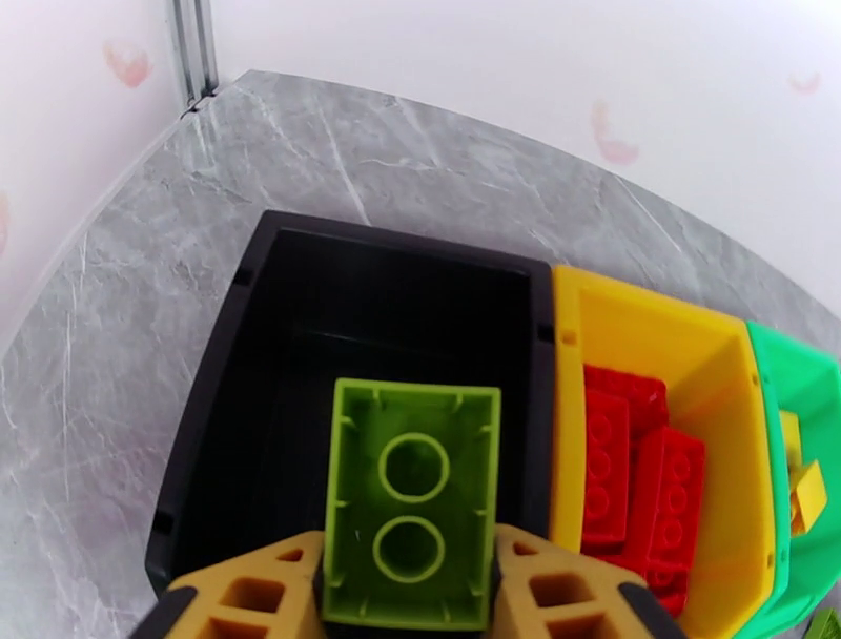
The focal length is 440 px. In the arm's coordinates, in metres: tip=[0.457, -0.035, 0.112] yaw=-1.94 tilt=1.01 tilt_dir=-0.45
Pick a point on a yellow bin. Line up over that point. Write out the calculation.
Yellow bin: at (653, 315)
Going straight down, the gripper lands at: (419, 546)
Offset right in the picture ≈ 0.111 m
Offset up in the picture ≈ 0.089 m
Picture right, in the arm's axes = (cos(yaw), sin(yaw)) = (cos(-1.94), sin(-1.94)) = (-0.361, -0.933)
Picture up, in the arm's axes = (-sin(yaw), cos(yaw)) = (0.933, -0.361)
Move = offset right × picture right + offset up × picture up = 0.111 × (-0.361, -0.933) + 0.089 × (0.933, -0.361) = (0.043, -0.136) m
Target = tip + move = (0.457, -0.035) + (0.043, -0.136) = (0.500, -0.171) m
Length of the move = √(0.043² + (-0.136)²) = 0.143 m
Lined up to begin with (within 0.02 m)? 0.143 ≥ 0.02, so no
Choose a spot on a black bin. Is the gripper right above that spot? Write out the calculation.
Black bin: at (401, 241)
Going straight down, the gripper lands at: (419, 546)
Offset right in the picture ≈ -0.002 m
Offset up in the picture ≈ 0.111 m
Picture right, in the arm's axes = (cos(yaw), sin(yaw)) = (cos(-1.94), sin(-1.94)) = (-0.361, -0.933)
Picture up, in the arm's axes = (-sin(yaw), cos(yaw)) = (0.933, -0.361)
Move = offset right × picture right + offset up × picture up = -0.002 × (-0.361, -0.933) + 0.111 × (0.933, -0.361) = (0.104, -0.038) m
Target = tip + move = (0.457, -0.035) + (0.104, -0.038) = (0.561, -0.073) m
Length of the move = √(0.104² + (-0.038)²) = 0.111 m
Lined up (within 0.02 m)? 0.111 ≥ 0.02, so no
